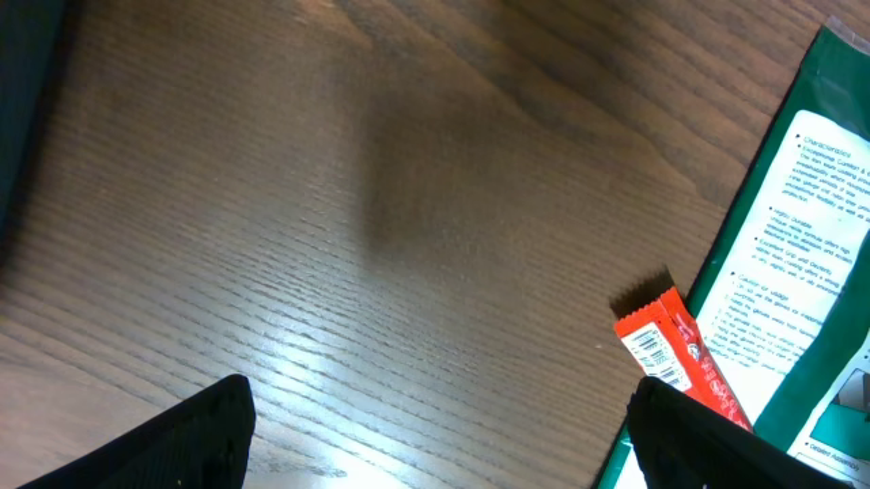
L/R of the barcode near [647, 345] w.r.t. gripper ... right
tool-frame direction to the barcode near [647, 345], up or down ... down
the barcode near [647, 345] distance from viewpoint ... 7.6 inches
